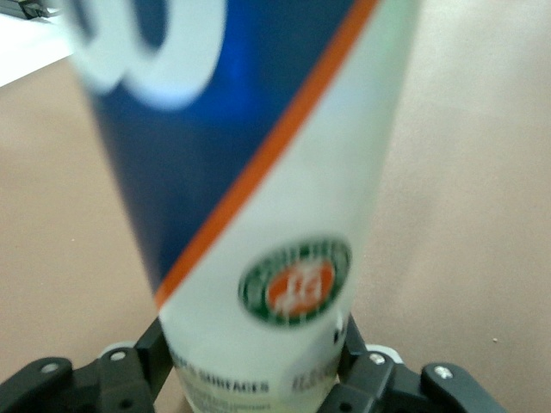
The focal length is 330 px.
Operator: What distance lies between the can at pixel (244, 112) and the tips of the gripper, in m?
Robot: 0.131
